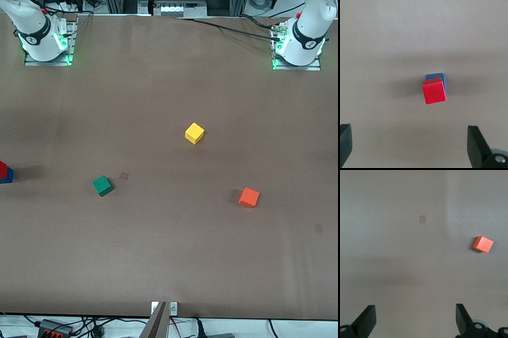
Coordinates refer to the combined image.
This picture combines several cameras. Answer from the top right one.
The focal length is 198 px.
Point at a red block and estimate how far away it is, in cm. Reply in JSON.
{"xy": [434, 91], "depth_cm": 46.1}
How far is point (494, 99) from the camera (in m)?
0.565
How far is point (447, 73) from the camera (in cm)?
55.6
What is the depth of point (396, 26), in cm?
54.0
